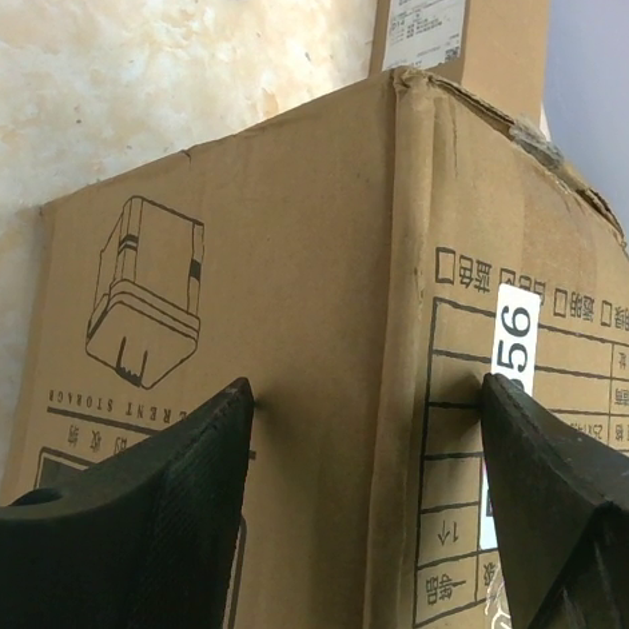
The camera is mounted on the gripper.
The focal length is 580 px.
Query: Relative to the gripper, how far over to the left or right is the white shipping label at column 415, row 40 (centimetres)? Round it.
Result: right by 4 cm
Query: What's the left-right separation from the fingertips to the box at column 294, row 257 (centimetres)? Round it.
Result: left by 2 cm
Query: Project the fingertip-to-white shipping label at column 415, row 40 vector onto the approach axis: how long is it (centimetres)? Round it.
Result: 37 cm
